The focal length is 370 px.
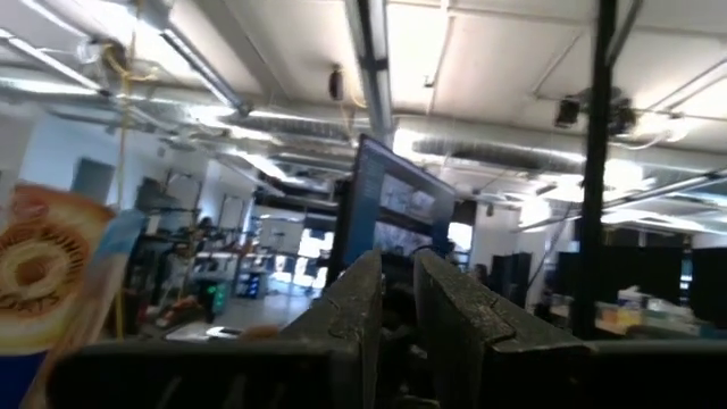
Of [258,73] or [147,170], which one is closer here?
[258,73]

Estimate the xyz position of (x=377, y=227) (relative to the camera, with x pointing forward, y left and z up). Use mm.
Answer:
(1214, -36, -66)

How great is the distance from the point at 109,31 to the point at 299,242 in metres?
3.237

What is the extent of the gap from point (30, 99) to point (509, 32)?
5.621 meters

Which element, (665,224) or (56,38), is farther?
(665,224)

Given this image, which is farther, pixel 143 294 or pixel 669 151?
pixel 669 151

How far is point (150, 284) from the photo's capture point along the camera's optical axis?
3.772 metres

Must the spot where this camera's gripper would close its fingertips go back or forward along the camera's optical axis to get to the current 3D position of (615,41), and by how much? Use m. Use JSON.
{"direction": "forward", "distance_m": 0.681}

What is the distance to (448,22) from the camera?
9.526 ft

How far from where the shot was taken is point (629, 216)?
518.8 centimetres

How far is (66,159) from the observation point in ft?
15.892

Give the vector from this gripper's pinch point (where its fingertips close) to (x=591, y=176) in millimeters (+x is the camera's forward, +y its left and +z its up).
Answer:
(644, -454, 83)

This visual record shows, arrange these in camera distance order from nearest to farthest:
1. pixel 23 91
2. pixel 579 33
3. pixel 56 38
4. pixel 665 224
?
pixel 579 33
pixel 56 38
pixel 23 91
pixel 665 224

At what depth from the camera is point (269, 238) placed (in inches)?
206.30

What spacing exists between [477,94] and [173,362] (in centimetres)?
415.3

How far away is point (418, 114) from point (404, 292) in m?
3.992

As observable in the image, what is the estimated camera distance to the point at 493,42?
10.031 ft

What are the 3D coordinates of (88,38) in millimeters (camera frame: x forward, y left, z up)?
(3917, 3002, 1830)

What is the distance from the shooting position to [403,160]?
1.313 m

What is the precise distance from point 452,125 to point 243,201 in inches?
119.18

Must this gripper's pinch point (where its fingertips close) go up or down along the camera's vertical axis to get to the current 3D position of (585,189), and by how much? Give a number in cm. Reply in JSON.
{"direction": "up", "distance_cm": 5.8}

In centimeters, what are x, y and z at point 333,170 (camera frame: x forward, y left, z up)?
(554.8, 50.0, 55.5)

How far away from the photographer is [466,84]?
12.094ft

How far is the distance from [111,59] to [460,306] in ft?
17.058

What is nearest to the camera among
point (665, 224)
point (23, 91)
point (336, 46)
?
point (336, 46)

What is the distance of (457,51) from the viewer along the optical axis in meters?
3.240

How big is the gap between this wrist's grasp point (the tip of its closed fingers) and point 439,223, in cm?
145.7
